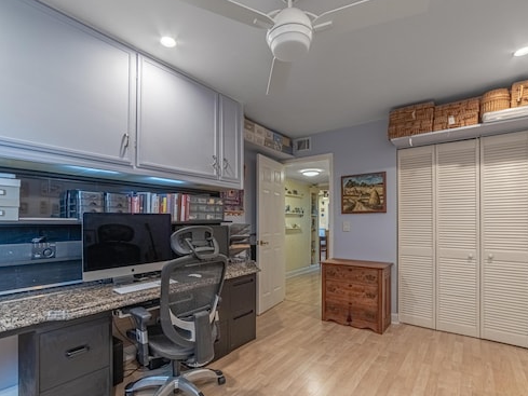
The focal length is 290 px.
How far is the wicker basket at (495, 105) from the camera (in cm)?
262.9
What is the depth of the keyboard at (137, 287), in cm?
206.4
